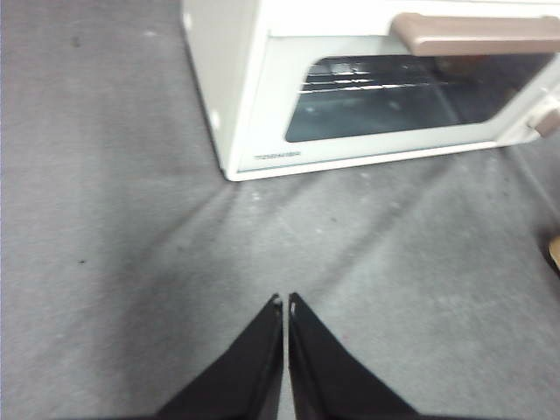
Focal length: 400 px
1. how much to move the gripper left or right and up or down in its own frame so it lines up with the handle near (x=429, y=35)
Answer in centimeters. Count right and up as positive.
(8.0, 8.5)
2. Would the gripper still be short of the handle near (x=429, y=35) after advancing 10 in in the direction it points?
no
